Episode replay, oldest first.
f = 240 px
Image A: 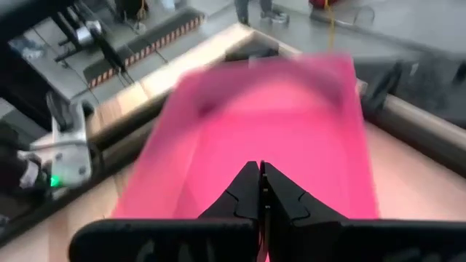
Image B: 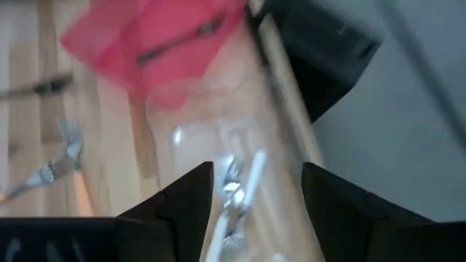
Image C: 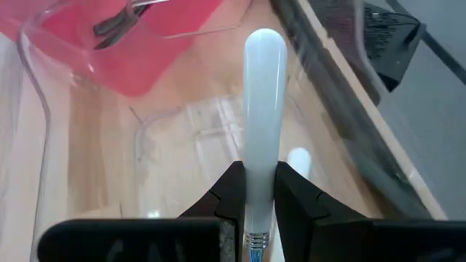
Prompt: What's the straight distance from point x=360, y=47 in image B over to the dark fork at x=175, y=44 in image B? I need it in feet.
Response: 2.1 ft.

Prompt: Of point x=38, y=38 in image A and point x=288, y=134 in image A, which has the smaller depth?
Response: Point x=288, y=134 in image A.

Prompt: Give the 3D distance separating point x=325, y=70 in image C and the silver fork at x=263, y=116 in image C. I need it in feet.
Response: 0.5 ft.

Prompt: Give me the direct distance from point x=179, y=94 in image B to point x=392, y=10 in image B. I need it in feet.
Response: 6.1 ft.

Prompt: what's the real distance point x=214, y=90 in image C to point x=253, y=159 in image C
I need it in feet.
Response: 0.4 ft.

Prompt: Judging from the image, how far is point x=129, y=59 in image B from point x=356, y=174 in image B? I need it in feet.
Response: 3.9 ft.

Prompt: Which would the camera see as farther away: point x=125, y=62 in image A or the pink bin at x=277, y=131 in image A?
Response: Point x=125, y=62 in image A.

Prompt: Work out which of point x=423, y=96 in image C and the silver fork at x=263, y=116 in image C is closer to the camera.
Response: The silver fork at x=263, y=116 in image C.

